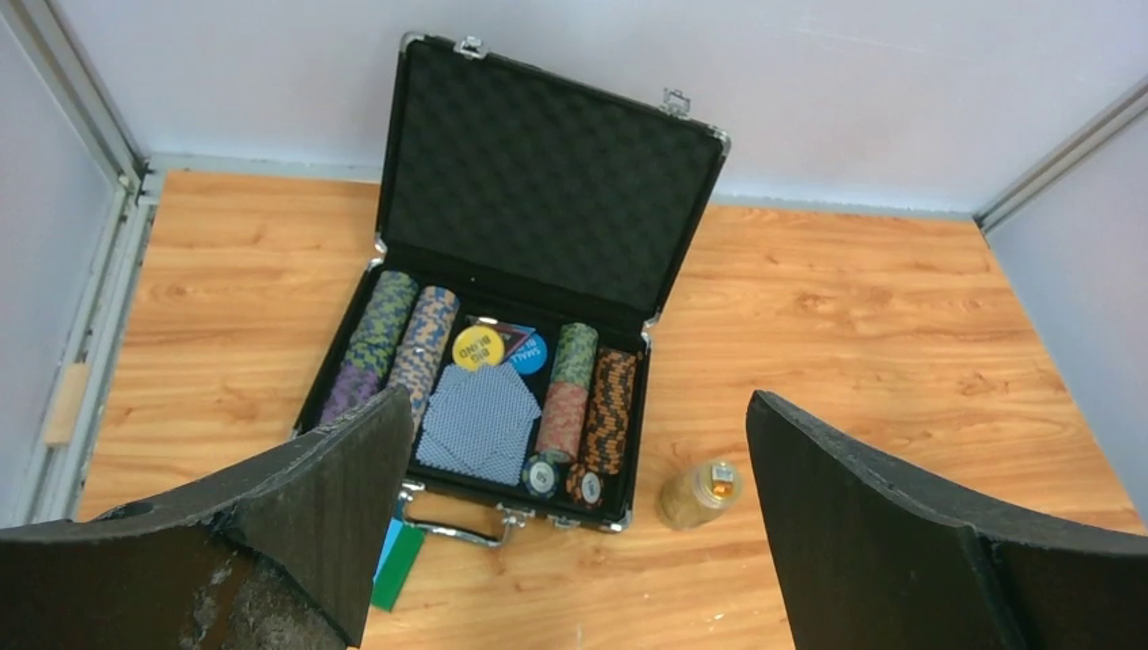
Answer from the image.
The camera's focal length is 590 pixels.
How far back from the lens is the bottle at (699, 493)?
0.490 metres.
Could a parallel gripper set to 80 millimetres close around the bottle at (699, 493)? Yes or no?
Yes.
